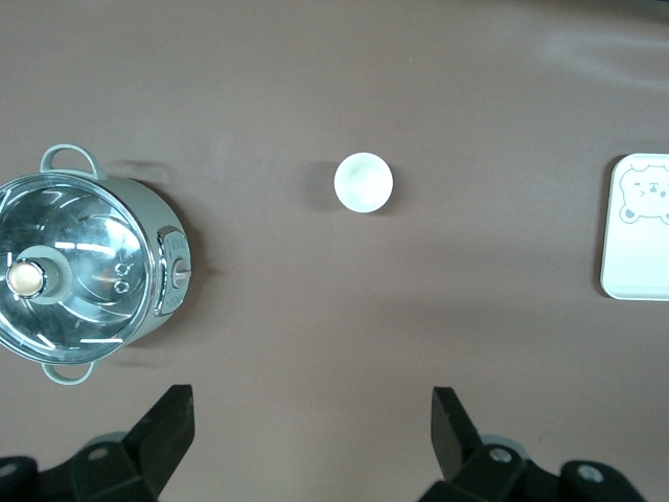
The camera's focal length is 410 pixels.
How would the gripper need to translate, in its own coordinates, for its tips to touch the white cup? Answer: right by 44 millimeters, then up by 133 millimeters, then forward by 404 millimeters
